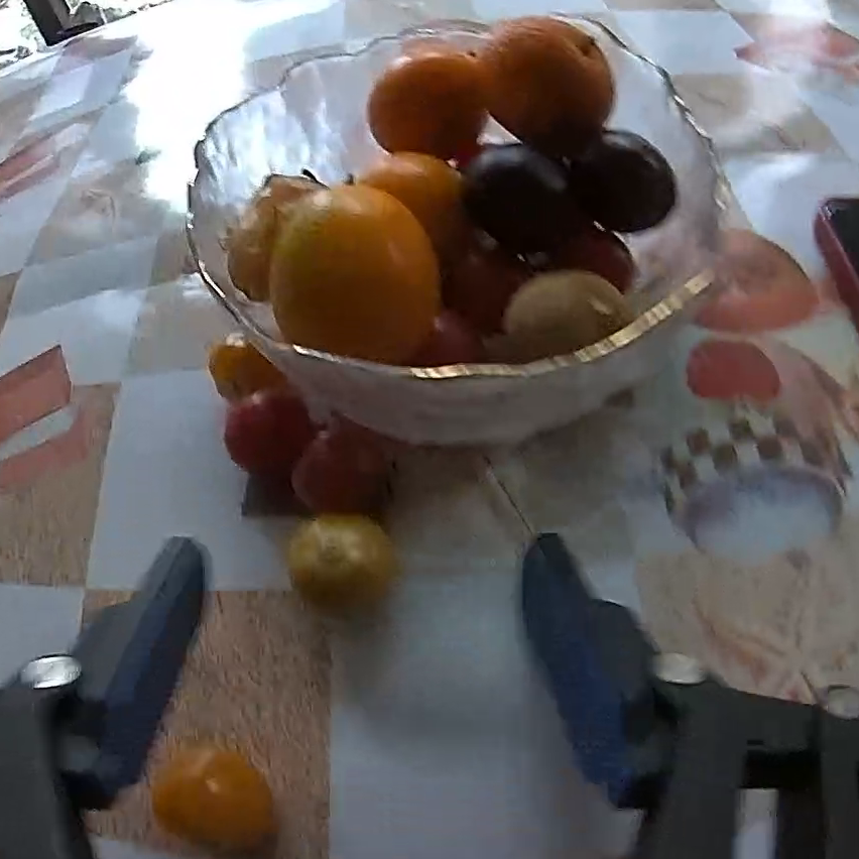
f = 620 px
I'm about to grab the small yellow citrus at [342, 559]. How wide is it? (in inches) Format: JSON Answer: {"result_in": 0.8}
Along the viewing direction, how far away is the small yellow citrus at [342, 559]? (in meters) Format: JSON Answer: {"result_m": 0.114}
